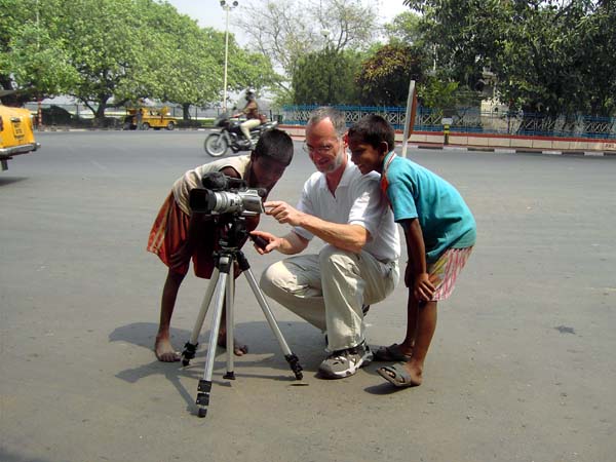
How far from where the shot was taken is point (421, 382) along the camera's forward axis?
3.58m

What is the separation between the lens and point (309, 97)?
36.9 metres

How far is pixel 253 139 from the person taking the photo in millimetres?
17969

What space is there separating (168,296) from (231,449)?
1.27 m

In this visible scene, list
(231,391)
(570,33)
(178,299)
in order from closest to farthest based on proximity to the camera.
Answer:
(231,391)
(178,299)
(570,33)

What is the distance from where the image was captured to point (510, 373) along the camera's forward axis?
371 centimetres

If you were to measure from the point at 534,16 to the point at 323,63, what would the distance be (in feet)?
44.3

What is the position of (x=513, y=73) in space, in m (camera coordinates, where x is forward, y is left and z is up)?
(25.38, -7.63, 5.84)

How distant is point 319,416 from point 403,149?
3.49m

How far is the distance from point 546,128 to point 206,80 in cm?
2834

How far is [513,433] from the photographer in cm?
301

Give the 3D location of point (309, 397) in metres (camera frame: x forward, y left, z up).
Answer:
(3.39, -0.01, -0.83)

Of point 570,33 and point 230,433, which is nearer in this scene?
point 230,433

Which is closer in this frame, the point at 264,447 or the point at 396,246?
the point at 264,447

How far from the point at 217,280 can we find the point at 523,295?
2805mm

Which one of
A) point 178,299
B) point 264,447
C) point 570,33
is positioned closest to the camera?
point 264,447

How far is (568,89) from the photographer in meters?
25.5

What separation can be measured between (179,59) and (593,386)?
4570 centimetres

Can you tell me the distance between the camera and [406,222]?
10.9 ft

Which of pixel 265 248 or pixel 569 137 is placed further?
pixel 569 137

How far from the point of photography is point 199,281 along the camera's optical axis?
5543mm

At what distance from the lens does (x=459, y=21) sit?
27.0 metres

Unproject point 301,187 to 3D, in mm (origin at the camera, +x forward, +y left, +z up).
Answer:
(11383, 111, 725)
